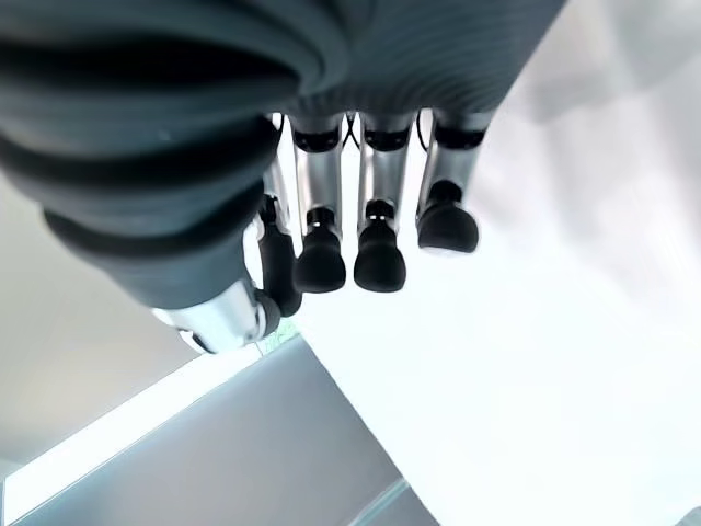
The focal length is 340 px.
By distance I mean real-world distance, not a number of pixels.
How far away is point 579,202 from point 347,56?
0.677 feet

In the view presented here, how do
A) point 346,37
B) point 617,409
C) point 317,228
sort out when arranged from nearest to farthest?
point 346,37, point 317,228, point 617,409

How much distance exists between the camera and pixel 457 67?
7.9 cm

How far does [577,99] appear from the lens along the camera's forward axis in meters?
0.187

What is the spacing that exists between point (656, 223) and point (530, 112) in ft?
0.306

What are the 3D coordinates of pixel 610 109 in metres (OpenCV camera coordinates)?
(0.144, -0.089, 0.179)

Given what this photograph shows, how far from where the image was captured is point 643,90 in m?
0.166

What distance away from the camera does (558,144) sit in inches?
8.09

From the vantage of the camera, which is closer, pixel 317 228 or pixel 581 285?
pixel 317 228

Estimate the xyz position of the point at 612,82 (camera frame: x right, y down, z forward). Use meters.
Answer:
(0.140, -0.099, 0.173)

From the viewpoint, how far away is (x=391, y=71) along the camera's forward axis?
0.078 metres

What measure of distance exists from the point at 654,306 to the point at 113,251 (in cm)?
28.2

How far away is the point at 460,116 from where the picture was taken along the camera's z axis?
0.104 metres

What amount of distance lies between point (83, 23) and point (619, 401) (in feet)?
1.151

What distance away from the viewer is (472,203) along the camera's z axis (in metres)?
0.268

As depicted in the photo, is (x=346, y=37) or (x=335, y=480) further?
(x=335, y=480)

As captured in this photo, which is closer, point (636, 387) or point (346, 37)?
point (346, 37)

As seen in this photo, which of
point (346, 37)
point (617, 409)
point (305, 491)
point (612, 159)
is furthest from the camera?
point (305, 491)

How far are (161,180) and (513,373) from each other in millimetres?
349

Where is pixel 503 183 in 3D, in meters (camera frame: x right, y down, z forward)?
(0.118, -0.068, 0.242)

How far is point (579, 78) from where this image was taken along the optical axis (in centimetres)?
18.1

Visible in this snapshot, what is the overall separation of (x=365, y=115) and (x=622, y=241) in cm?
19.0

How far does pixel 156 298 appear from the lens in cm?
9.5
